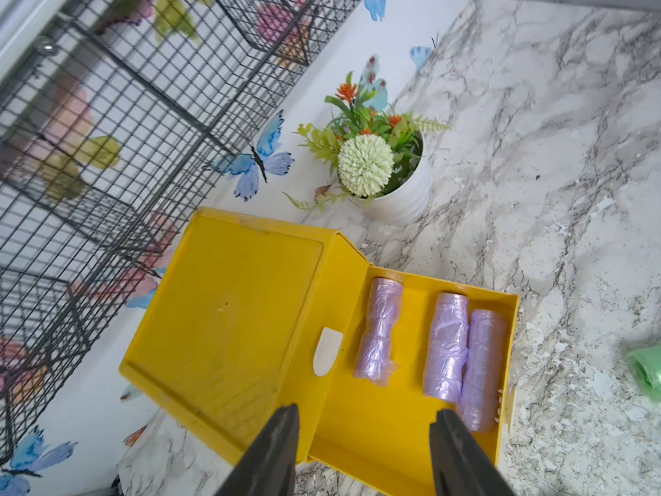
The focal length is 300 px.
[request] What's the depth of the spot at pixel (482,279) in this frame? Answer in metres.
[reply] That's 0.393 metres.
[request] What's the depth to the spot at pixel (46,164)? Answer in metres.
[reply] The depth is 0.326 metres.
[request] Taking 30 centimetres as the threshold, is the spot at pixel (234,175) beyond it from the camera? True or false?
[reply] true
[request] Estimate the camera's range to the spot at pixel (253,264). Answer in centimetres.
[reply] Roughly 29.0 centimetres from the viewpoint.
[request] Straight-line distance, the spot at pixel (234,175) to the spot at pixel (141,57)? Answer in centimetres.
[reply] Roughly 17.0 centimetres in a straight line.
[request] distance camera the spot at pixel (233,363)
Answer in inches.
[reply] Roughly 10.3 inches from the viewpoint.
